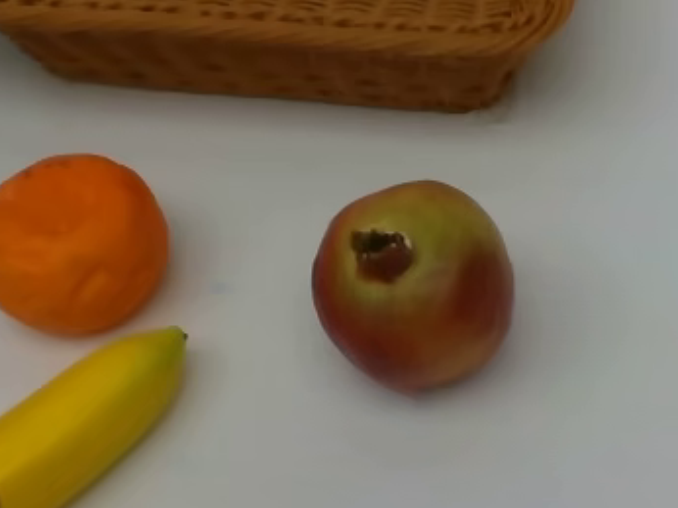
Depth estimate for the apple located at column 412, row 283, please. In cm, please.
39.7 cm or so.

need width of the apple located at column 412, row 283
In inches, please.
2.8 in or so.

